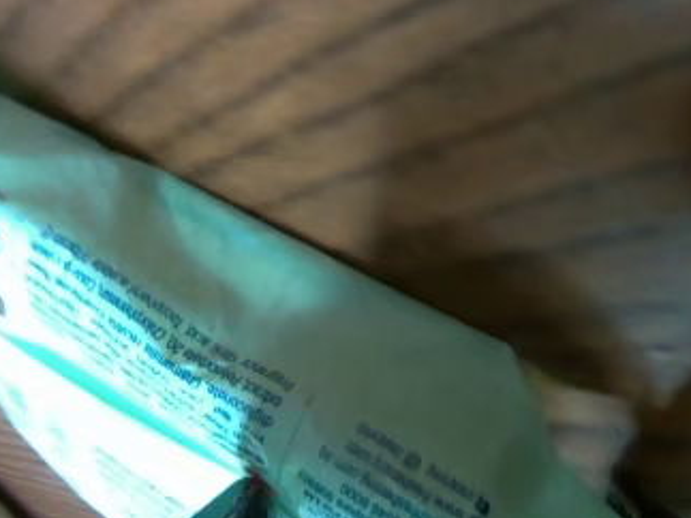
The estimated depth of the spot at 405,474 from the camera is 91 mm.
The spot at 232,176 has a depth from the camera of 101 mm.
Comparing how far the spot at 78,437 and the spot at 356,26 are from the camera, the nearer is the spot at 356,26.
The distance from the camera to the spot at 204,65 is 92 mm.
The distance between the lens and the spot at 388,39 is 75 mm.
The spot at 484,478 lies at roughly 88 mm from the camera.
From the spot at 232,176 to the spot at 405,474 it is 47 mm.
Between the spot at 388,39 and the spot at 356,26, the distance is 4 mm.
